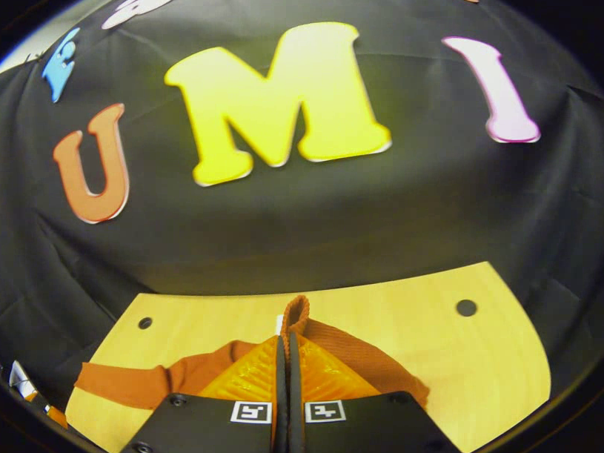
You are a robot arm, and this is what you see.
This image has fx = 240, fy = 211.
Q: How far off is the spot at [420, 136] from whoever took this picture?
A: 14.1 inches or so.
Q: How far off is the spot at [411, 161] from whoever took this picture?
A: 15.1 inches or so.
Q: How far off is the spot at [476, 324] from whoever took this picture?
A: 14.2 inches or so.
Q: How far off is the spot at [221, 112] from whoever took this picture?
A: 13.7 inches or so.
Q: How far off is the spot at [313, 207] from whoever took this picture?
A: 17.3 inches or so.
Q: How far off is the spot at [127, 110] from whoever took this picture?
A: 12.9 inches or so.
